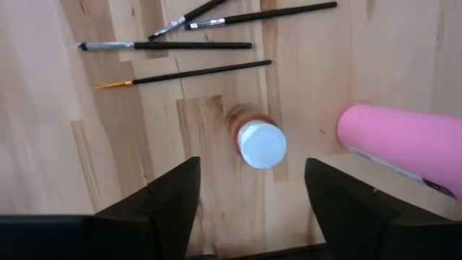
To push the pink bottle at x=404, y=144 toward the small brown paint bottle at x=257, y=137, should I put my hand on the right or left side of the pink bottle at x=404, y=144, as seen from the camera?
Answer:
right
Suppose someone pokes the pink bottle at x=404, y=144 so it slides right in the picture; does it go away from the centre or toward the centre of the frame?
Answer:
away from the centre
